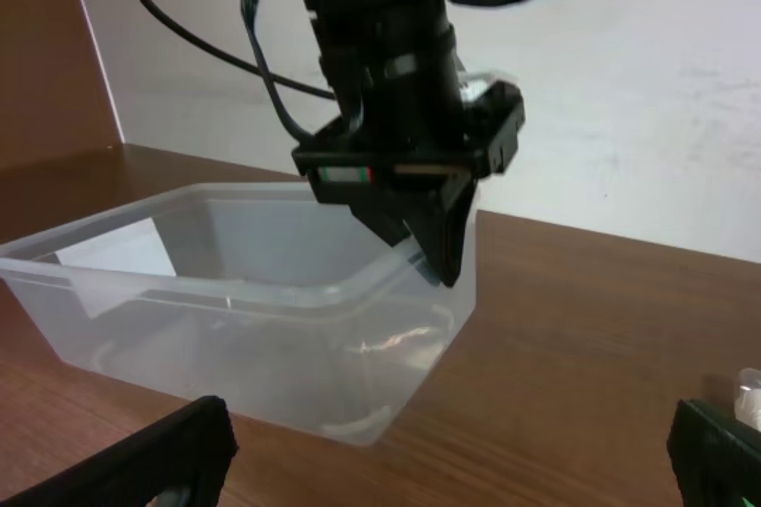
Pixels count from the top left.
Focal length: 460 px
Distance from the claw tips to the container @ (223,290) is estimated at 169 mm.
